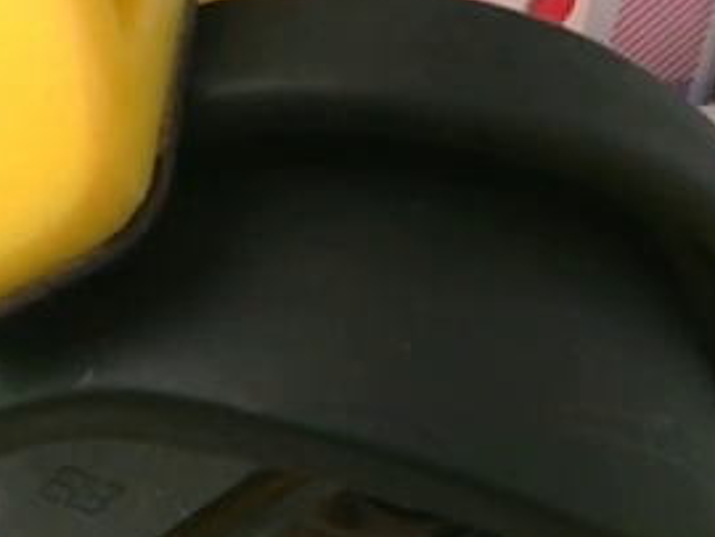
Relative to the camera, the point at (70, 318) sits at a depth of 2.4 in.
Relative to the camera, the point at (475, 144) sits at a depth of 2.5 in.
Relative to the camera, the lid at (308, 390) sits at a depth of 2.3 in.
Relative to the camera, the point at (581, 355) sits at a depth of 2.6 in.
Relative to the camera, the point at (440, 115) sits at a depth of 2.5 in.
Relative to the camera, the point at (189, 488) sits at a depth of 2.8 in.
